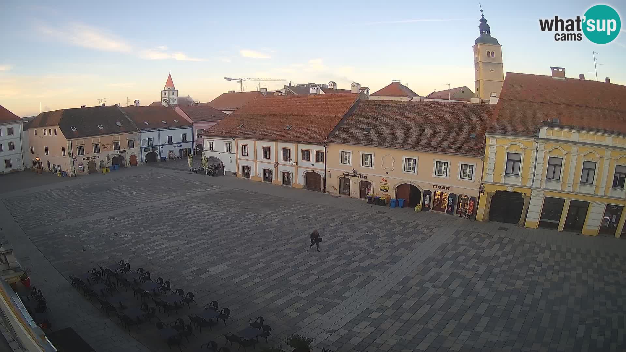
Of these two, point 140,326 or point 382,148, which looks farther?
point 382,148

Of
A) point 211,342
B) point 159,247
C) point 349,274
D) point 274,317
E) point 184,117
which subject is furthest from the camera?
point 184,117

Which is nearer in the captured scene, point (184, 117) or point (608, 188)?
point (608, 188)

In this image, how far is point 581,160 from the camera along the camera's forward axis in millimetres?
24750

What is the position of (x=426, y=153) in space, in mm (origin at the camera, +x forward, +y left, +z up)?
(30219, -8609, 1712)

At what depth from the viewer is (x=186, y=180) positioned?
145ft

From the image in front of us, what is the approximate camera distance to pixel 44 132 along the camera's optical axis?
169 feet

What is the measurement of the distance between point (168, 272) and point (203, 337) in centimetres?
669

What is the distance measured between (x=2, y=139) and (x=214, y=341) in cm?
5303

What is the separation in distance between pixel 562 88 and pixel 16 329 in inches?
1320

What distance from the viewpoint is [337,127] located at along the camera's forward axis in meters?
36.9

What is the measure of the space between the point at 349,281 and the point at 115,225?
59.6 ft

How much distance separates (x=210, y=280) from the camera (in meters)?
19.5

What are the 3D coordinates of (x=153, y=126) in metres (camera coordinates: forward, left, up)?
(56.75, 22.60, 7.05)

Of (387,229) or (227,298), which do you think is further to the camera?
(387,229)

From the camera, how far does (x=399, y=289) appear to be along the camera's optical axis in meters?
18.5

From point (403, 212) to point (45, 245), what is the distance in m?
24.3

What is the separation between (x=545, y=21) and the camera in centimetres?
2362

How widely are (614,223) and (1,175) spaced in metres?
64.3

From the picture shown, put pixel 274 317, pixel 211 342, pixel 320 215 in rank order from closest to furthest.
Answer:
pixel 211 342, pixel 274 317, pixel 320 215

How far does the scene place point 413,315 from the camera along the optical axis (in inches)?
635

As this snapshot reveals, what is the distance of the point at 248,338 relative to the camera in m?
14.2

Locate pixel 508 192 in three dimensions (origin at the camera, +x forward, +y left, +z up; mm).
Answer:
(27516, -13446, -1133)
